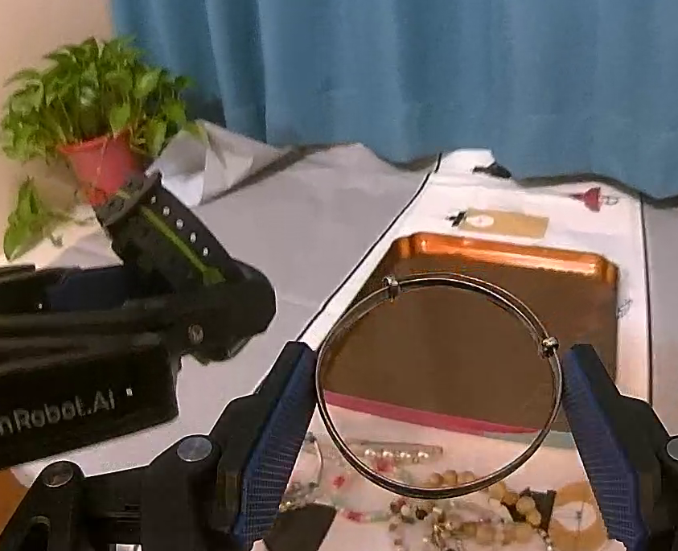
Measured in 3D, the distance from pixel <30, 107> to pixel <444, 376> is 826 millimetres.
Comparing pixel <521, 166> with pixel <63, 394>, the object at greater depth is pixel <521, 166>.
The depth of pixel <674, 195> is 528 millimetres.
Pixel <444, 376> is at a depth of 137 millimetres.
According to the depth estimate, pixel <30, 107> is 677 millimetres from the camera.
